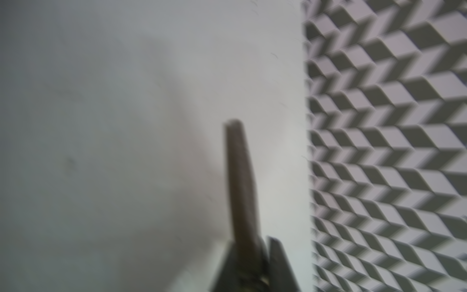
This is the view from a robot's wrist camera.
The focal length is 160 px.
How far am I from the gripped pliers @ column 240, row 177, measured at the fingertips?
My estimate: 52 millimeters.
